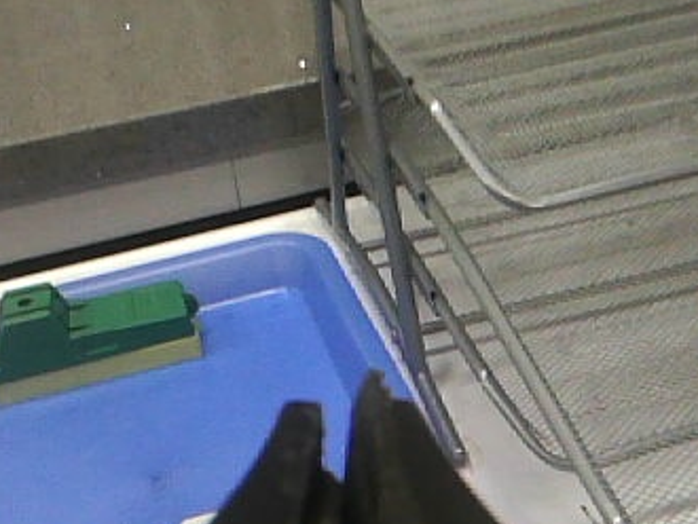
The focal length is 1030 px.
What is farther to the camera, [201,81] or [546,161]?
[201,81]

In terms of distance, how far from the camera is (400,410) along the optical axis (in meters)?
0.112

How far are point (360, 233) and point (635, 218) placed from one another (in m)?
0.178

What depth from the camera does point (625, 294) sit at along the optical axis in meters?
0.595

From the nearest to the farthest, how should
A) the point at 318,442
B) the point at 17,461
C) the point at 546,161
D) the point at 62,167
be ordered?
the point at 318,442 < the point at 546,161 < the point at 17,461 < the point at 62,167

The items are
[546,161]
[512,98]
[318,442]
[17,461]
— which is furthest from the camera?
[17,461]

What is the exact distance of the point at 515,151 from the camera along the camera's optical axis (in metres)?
0.444

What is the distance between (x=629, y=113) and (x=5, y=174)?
40.8 cm

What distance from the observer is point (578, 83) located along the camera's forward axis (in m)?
0.498

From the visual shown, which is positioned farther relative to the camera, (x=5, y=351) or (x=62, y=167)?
(x=62, y=167)

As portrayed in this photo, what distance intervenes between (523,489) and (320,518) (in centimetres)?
40.8

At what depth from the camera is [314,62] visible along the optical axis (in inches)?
28.69

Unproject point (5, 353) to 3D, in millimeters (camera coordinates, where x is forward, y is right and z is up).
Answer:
(572, -188, -50)

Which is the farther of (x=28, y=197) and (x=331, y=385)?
(x=28, y=197)

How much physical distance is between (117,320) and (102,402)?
0.152ft

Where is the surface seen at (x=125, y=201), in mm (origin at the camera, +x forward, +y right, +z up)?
(711, -153, 41)

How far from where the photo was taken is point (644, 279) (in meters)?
0.603

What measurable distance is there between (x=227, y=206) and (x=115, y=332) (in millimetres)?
177

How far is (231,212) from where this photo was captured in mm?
738

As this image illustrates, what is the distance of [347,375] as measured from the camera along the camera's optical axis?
561mm

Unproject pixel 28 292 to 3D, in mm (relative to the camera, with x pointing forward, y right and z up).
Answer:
(591, -182, -17)

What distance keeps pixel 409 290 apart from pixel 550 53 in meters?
0.143

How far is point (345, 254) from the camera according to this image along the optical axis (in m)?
0.669
